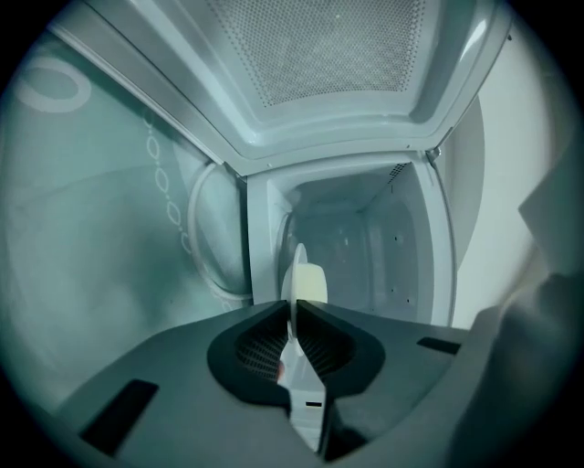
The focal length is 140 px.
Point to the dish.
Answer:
(307, 281)

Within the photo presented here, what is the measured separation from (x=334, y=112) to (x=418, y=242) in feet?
0.565

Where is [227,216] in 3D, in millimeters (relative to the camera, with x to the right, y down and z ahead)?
(-75, -21, 151)

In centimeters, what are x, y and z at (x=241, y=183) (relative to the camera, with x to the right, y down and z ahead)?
(-7.1, -7.0, 17.7)

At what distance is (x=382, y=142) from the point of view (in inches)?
4.25

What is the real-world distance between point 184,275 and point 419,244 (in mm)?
249

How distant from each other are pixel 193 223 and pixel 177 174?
0.045 m

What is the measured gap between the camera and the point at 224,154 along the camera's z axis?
11.9cm

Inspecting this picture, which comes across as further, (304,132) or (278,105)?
(304,132)

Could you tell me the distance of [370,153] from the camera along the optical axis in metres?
0.128

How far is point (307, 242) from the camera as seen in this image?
15.68 inches

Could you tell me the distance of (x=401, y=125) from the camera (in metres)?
0.085

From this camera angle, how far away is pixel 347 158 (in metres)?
0.137

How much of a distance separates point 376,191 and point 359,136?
0.152 meters

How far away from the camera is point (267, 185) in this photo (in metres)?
0.161

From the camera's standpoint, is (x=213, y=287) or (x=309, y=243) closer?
(x=213, y=287)

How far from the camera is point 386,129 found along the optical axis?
0.305ft

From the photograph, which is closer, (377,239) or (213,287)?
(213,287)
